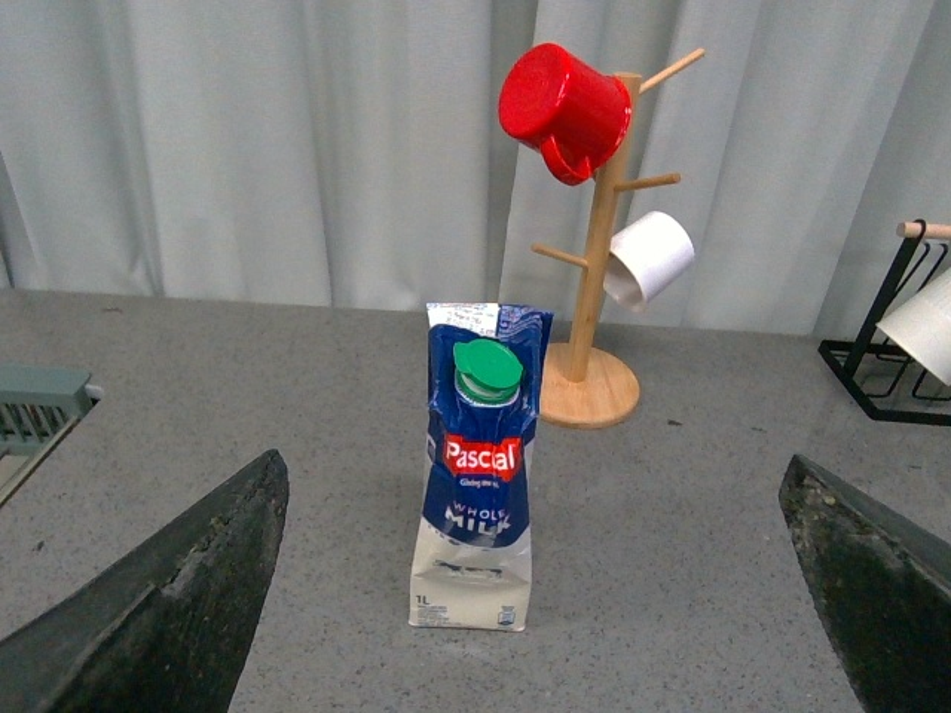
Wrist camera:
The horizontal and vertical correction to target the milk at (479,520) is 0.01 m to the left and 0.14 m down.
Along the tool axis, the milk sits beyond the tool tip by 0.13 m.
